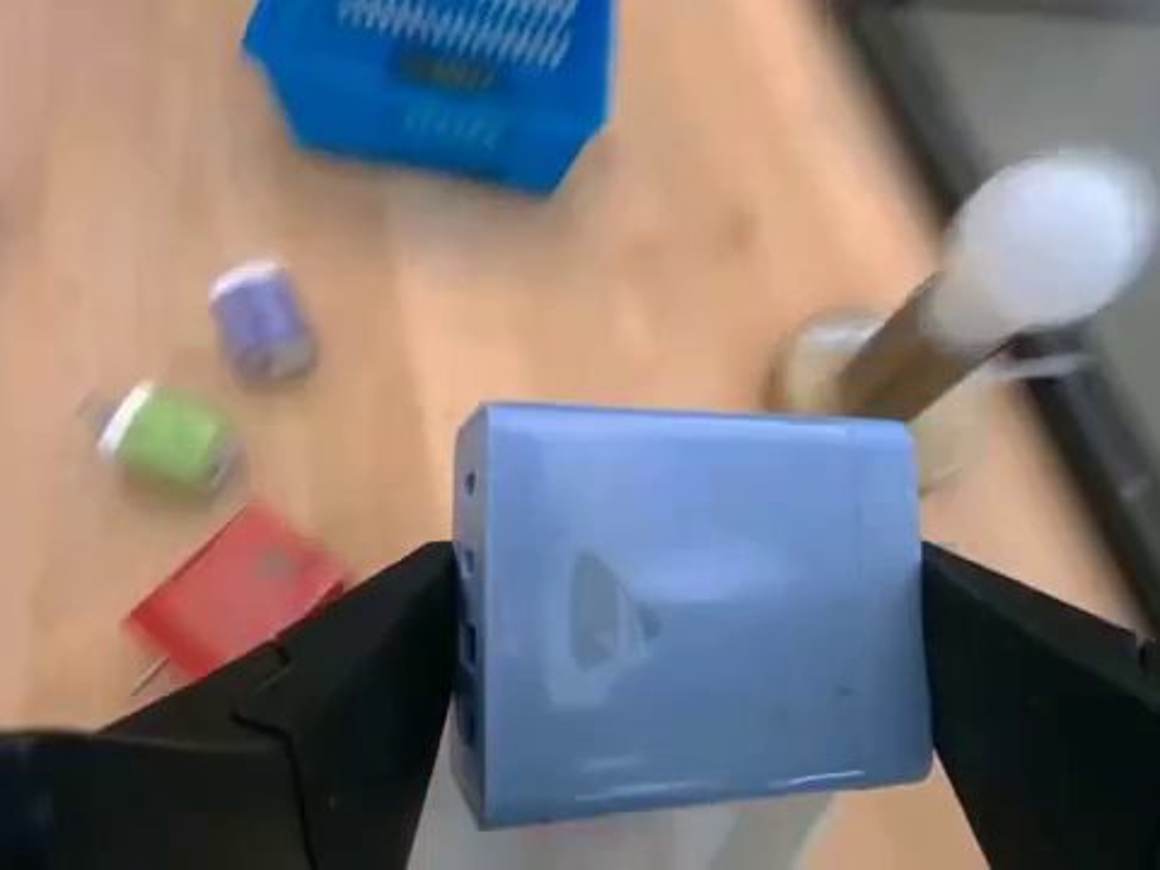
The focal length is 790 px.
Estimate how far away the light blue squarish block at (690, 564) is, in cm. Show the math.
Physical span ≈ 4.3 cm
Edge pixels: (689, 412), (694, 803)
Apparent span = sqrt((694 - 689)^2 + (803 - 412)^2) = 391 px
Depth = focal length * physical span / apparent span = 790 * 4.3 / 391 = 8.7 cm
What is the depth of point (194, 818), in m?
0.048
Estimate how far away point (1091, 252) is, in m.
0.247
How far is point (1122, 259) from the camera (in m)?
0.252
